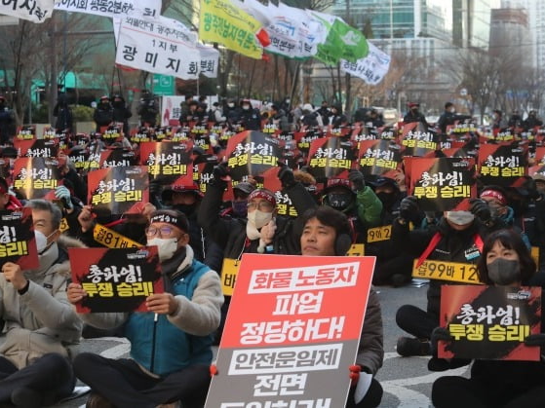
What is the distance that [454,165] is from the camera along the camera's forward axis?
32.4 feet

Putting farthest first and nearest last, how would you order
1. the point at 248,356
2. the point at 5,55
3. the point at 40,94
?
the point at 40,94, the point at 5,55, the point at 248,356

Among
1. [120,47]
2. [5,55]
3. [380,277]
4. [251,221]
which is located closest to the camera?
[251,221]

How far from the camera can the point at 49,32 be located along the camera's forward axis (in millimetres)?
33088

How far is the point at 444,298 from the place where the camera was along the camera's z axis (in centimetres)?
578

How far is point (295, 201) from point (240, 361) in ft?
12.8

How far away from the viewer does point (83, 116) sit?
44.1 metres

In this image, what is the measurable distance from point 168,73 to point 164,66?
6.0 inches

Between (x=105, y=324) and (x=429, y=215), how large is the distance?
4.01 m

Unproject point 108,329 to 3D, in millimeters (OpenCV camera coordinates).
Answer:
(-856, 657, 6381)

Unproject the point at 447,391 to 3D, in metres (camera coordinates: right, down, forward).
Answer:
(0.88, 0.95, 6.17)

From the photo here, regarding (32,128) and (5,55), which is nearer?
(32,128)

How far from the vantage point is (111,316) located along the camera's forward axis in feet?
20.6

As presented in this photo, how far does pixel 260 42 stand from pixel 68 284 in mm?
20783

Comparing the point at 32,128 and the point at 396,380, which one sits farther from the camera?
the point at 32,128

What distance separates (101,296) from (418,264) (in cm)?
337

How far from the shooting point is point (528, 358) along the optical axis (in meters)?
5.67

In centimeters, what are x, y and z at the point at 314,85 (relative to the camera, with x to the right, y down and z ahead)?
(249, -708, 7278)

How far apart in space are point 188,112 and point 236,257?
23.2 metres

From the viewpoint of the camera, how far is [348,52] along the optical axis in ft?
103

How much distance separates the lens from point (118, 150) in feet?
48.3

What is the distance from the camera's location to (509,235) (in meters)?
6.13

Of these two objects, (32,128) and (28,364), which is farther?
(32,128)
